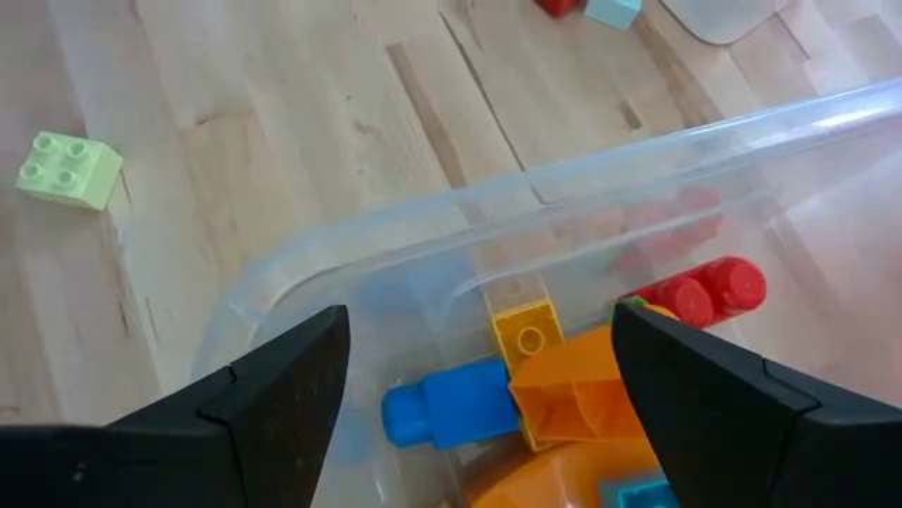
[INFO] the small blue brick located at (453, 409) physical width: 32 mm
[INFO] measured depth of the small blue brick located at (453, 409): 201 mm
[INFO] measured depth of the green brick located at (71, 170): 229 mm
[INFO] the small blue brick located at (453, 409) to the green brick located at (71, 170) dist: 223 mm
